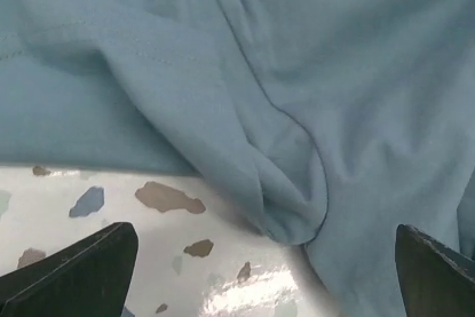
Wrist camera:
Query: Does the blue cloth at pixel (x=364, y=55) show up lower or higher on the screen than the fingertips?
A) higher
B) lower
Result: A
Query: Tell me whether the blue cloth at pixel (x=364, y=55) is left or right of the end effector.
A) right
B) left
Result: A
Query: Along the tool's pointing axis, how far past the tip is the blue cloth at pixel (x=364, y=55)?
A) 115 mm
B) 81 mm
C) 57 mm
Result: A
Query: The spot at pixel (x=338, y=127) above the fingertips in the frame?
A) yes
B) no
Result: A
